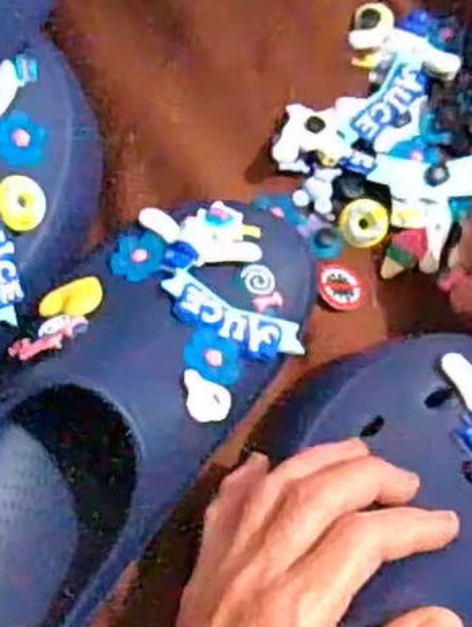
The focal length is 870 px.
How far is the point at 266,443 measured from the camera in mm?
425

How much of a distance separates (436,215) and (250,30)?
0.485ft

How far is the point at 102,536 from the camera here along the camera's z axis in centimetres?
38.1

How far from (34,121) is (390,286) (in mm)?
193

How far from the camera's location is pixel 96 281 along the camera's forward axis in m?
0.38

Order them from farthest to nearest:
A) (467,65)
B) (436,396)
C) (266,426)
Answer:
(467,65) → (266,426) → (436,396)

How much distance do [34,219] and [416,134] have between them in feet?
0.67

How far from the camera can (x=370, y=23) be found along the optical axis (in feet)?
1.64

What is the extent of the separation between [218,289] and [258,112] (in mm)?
139

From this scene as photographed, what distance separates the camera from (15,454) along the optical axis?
1.219ft

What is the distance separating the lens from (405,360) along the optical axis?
0.39m

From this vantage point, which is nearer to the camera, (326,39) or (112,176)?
(112,176)

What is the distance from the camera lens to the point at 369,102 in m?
0.47

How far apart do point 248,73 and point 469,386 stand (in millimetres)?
218

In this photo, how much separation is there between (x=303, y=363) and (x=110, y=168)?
13.8 cm

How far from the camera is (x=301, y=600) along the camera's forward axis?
0.931 ft

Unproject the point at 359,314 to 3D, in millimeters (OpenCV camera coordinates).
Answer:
(59, 2, 434)

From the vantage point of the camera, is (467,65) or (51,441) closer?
(51,441)

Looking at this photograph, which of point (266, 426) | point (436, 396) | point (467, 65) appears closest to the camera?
point (436, 396)

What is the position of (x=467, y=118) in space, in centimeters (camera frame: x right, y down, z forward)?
(11.7, -9.8, 47.8)

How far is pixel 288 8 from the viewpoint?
1.659 feet

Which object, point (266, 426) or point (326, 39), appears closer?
point (266, 426)

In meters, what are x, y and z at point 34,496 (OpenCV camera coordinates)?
(-0.090, 0.082, 0.373)
